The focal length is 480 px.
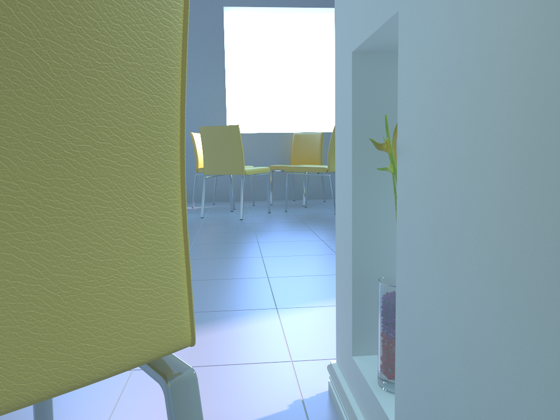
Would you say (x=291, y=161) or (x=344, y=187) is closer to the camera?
(x=344, y=187)

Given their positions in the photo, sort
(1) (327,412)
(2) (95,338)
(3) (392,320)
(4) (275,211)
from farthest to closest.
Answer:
(4) (275,211)
(1) (327,412)
(3) (392,320)
(2) (95,338)

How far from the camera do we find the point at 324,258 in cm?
220

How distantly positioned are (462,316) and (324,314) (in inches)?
41.0

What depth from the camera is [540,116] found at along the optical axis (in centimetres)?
30

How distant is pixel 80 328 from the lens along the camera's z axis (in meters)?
0.27

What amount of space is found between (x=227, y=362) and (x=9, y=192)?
93cm

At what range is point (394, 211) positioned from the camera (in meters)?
0.79

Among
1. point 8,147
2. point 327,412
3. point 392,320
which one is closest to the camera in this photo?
point 8,147

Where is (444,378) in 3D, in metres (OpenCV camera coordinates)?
(0.15, 0.15, 0.44)

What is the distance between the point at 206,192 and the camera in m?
5.08

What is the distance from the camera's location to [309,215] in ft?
12.4

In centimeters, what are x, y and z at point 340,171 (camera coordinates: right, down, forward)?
(11, -7, 85)

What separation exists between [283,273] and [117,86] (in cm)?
169

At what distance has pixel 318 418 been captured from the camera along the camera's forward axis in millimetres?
859

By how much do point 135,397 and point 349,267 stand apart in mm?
498

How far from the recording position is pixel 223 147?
3.62m

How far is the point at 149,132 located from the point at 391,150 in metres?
0.39

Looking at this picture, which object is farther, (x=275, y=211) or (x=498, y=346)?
(x=275, y=211)

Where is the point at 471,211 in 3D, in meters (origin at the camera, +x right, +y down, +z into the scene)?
(0.15, 0.00, 0.39)

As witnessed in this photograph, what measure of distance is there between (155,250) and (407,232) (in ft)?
1.02

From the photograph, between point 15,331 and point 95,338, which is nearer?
point 15,331

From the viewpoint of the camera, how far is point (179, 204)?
33cm
